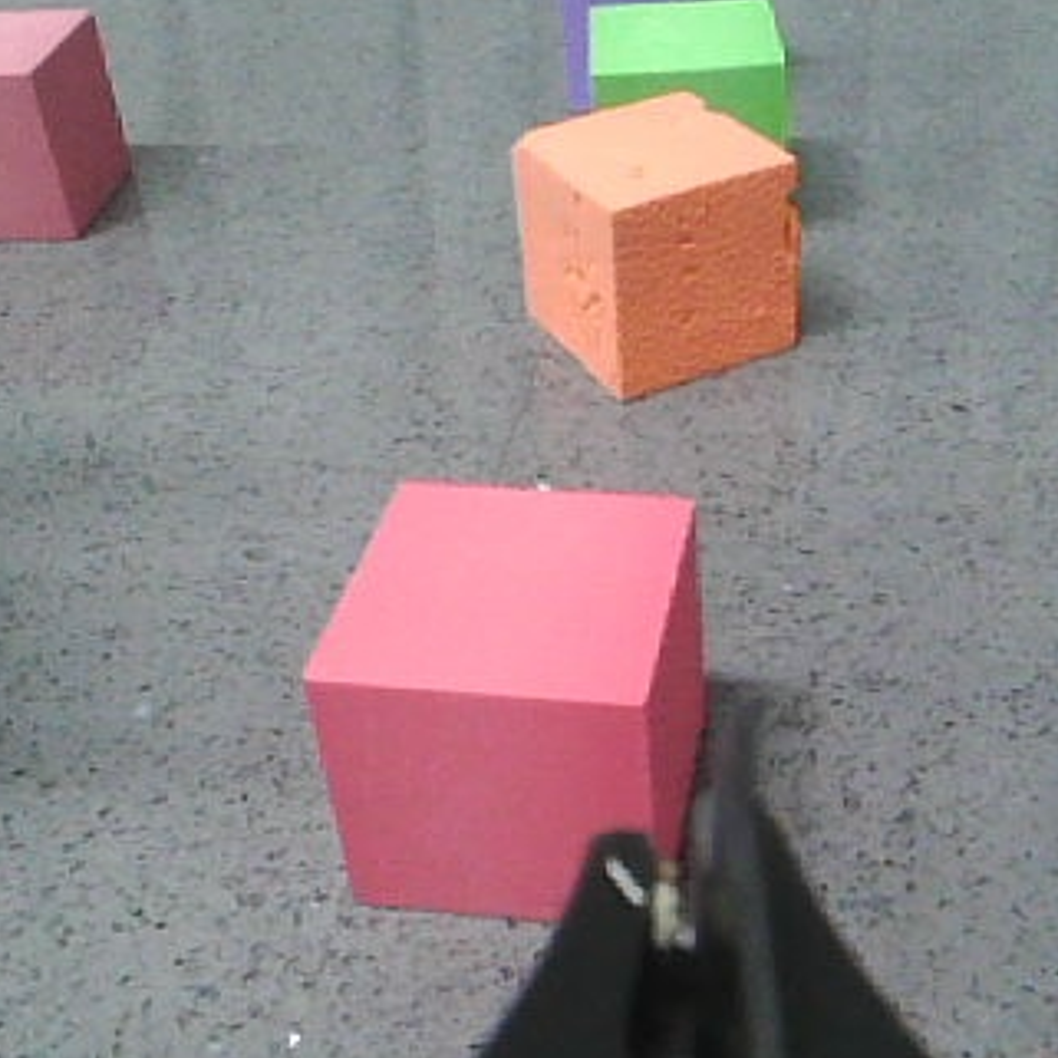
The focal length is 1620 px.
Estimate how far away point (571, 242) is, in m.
0.454
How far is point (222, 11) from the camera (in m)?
0.743
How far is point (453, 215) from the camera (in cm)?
56.6
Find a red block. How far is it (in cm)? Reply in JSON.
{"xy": [505, 677], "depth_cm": 28.2}
